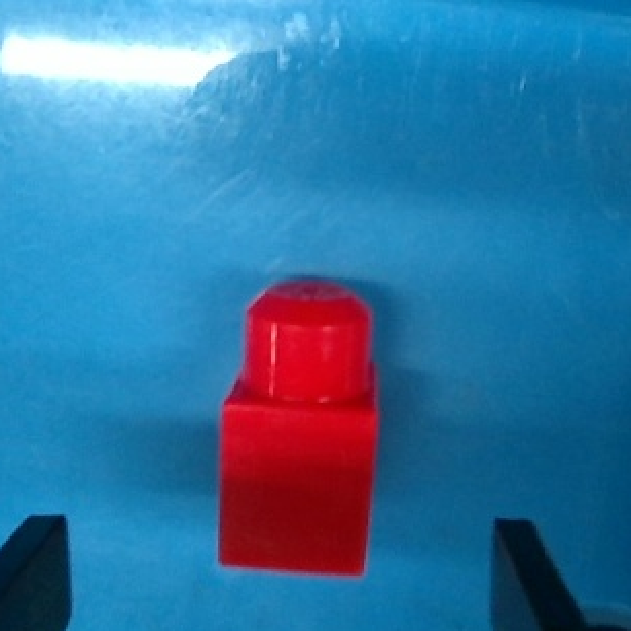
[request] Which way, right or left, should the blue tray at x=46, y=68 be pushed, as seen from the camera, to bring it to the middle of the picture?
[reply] right
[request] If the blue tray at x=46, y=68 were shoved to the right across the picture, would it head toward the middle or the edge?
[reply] the middle
